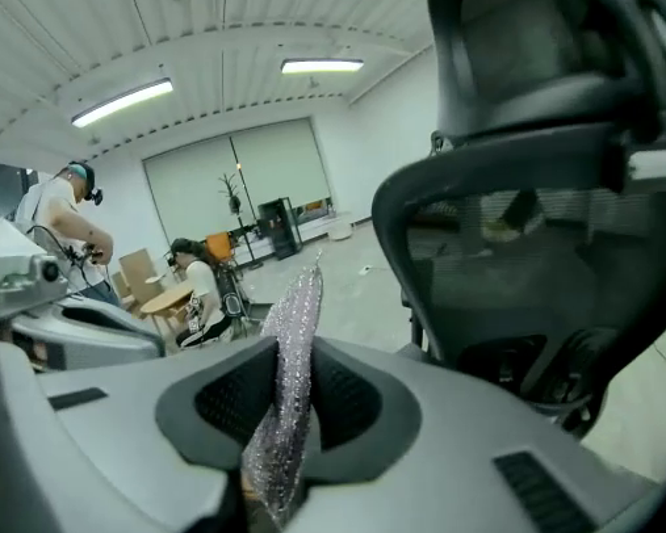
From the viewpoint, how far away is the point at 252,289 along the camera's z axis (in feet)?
8.16

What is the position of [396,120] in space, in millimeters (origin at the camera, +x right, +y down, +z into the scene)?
(1259, -2619, 3049)

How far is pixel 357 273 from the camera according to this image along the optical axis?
2.29 metres

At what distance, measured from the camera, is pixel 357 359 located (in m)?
0.08

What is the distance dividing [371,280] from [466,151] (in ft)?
6.55

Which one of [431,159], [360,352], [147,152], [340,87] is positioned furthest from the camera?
[340,87]

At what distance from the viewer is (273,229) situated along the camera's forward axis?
11.060 ft

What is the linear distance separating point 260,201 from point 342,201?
1.70m

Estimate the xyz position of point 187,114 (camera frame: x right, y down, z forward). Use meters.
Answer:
(-2.352, -2.506, 2.142)

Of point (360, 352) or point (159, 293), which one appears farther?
point (159, 293)

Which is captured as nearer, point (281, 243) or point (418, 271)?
point (418, 271)

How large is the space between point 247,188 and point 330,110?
8.031 ft

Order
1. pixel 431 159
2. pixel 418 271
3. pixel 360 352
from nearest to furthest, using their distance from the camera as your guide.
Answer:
pixel 360 352
pixel 431 159
pixel 418 271

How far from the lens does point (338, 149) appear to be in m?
3.73

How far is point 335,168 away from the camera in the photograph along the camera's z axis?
3823mm

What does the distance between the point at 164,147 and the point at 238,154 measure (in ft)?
4.59

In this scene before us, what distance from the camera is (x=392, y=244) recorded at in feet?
0.73

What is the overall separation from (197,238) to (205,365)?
12.956 ft

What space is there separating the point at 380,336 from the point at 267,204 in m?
2.87

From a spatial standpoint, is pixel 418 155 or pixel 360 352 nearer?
pixel 360 352

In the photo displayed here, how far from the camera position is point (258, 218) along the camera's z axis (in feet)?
11.46

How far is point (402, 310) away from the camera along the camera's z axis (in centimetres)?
154.6

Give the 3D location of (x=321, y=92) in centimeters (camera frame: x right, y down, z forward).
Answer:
(-10.6, -347.9, 310.9)
